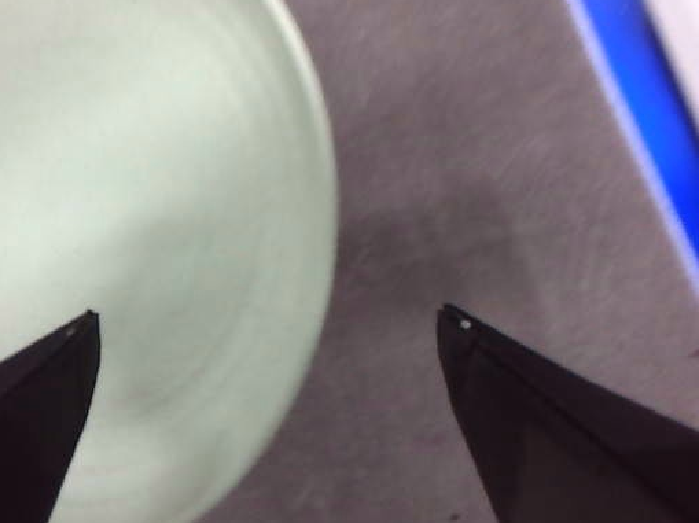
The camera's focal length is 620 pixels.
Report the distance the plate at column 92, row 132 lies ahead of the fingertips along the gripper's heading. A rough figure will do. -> 7 centimetres or so.
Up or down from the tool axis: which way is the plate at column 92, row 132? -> Go up.
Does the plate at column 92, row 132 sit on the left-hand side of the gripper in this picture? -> Yes
